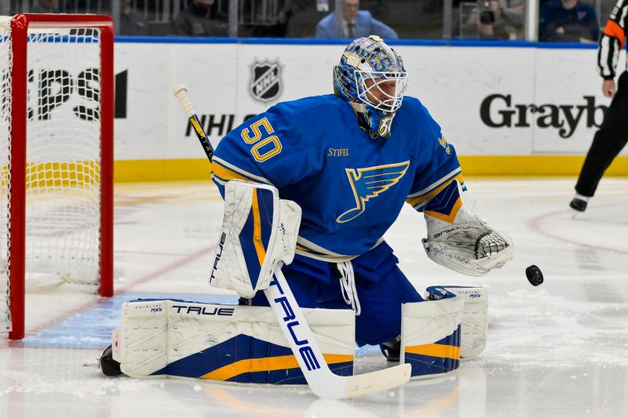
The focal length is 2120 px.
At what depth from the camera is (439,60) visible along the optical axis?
14.7m

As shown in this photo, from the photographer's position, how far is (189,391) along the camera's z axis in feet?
16.3

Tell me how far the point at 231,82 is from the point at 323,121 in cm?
888

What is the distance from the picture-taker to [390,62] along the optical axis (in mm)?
5194

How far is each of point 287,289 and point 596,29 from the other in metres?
10.6

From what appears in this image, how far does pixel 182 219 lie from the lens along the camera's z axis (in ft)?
35.5

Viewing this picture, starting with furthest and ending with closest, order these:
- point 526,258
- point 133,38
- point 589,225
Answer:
1. point 133,38
2. point 589,225
3. point 526,258

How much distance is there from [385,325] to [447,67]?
948 centimetres

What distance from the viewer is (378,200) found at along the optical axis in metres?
5.28

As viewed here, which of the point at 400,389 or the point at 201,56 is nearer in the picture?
the point at 400,389

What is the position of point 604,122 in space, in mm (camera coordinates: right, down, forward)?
(1550, -460, 11304)

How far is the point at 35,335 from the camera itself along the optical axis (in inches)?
239

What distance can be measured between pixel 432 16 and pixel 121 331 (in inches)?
391

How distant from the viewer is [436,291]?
218 inches

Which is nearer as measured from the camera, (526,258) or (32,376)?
(32,376)

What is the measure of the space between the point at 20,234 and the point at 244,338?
1.08 metres

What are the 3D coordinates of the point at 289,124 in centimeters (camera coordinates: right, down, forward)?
(-6, -20, 506)

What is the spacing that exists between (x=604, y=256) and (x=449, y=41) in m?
5.72

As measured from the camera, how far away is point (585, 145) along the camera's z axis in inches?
603

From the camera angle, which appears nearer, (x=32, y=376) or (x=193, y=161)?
(x=32, y=376)

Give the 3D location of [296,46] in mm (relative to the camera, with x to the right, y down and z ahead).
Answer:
(-119, -1091, 14237)

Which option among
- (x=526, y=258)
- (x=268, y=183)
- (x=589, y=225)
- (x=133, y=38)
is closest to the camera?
(x=268, y=183)

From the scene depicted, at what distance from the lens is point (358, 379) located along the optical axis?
4827 mm
